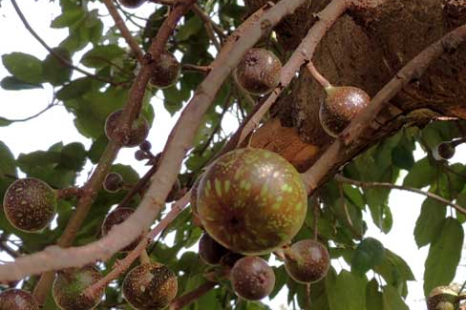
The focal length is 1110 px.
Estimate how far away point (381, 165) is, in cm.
98.0
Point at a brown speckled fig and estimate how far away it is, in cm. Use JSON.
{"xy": [251, 200], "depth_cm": 46.8}
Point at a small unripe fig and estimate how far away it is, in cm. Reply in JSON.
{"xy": [149, 287], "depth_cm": 58.0}
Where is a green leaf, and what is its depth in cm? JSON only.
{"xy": [443, 256], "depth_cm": 83.5}
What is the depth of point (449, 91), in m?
0.57
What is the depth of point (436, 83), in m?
0.57
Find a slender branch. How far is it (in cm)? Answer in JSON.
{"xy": [390, 93], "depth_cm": 50.0}
